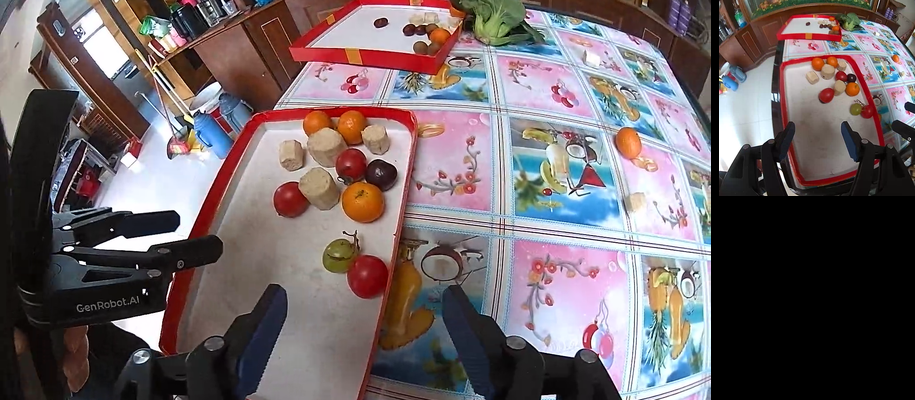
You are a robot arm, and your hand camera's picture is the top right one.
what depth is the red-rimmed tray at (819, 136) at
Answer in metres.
0.190 m.
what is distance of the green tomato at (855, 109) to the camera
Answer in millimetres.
196 mm.
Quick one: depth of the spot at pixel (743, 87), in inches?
44.2 in.
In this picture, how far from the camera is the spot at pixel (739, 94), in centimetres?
108.8 cm.
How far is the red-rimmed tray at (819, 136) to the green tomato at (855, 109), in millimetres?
99 mm.
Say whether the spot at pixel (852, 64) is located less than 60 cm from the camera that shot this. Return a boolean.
True
